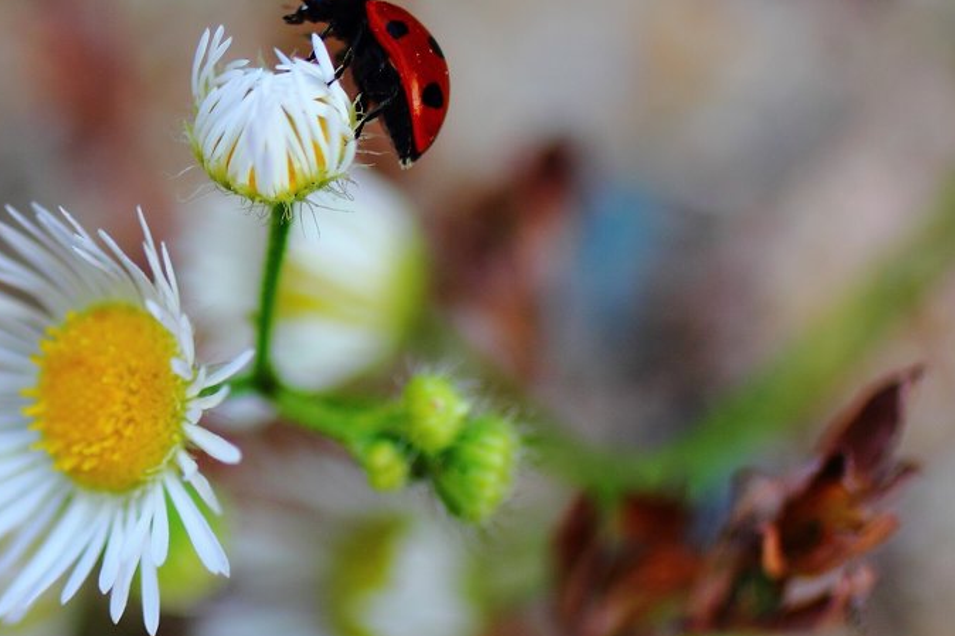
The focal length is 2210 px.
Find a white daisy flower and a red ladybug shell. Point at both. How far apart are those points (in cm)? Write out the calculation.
White daisy flower: at (61, 417), depth ≈ 8.3 cm
Red ladybug shell: at (413, 68), depth ≈ 8.0 cm
Difference across the image ≈ 1.8 cm
Depth difference = 8.3 − 8.0 = 0.3 cm
Straight-line distance = √(difference across the image² + depth difference²) = √(1.8² + 0.3²) = 1.8 cm
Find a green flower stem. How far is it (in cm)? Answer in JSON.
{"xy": [268, 305], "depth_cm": 7.8}
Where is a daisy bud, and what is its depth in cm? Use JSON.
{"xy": [269, 123], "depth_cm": 7.4}
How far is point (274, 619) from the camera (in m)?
0.108
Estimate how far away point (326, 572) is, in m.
0.108
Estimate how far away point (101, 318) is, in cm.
8.4
